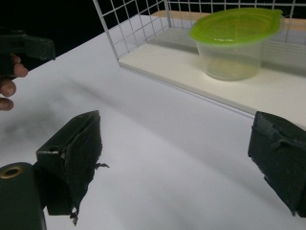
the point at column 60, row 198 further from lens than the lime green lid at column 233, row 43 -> no
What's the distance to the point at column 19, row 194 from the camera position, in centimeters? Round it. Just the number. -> 5
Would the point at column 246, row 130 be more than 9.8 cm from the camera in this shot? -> yes
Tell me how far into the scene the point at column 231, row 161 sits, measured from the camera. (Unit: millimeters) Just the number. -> 205
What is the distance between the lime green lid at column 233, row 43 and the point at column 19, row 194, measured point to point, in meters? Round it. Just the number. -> 0.23
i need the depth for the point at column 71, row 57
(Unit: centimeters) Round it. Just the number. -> 50
